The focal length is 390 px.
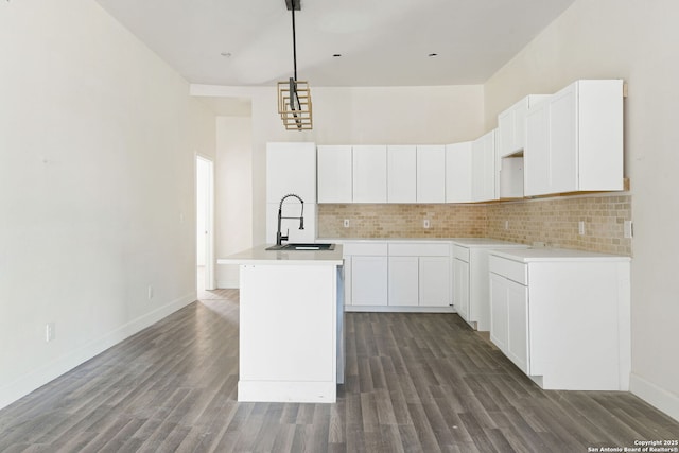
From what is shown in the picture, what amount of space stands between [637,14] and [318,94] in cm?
376

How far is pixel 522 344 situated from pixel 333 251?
1511mm

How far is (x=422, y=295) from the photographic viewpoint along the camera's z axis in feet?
16.1

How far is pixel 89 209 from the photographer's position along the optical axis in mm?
3352

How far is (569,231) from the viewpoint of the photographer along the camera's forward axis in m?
3.39

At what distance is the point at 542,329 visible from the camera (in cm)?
272

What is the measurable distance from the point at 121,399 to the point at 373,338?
2.21 m

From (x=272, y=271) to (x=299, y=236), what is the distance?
254cm

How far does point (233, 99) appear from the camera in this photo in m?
5.66

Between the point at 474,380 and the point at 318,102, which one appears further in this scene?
the point at 318,102

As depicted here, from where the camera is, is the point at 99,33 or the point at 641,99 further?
the point at 99,33

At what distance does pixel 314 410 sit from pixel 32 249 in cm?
222

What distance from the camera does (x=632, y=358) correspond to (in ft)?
8.67

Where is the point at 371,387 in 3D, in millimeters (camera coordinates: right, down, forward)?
(227, 1129, 2760)

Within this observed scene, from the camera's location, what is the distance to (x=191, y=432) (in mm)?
2182

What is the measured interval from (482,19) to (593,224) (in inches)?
82.5

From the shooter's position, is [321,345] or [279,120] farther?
[279,120]

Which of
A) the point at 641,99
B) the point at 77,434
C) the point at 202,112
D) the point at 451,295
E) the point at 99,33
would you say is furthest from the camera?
the point at 202,112

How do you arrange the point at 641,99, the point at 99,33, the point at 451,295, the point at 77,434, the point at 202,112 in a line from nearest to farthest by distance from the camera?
the point at 77,434 → the point at 641,99 → the point at 99,33 → the point at 451,295 → the point at 202,112

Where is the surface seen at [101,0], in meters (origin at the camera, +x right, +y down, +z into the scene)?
(-2.05, -1.94, 3.39)

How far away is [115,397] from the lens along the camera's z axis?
2.62m

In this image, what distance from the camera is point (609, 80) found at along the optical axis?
276cm

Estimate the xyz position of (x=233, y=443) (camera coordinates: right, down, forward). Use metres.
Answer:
(-0.55, 1.14, 2.07)
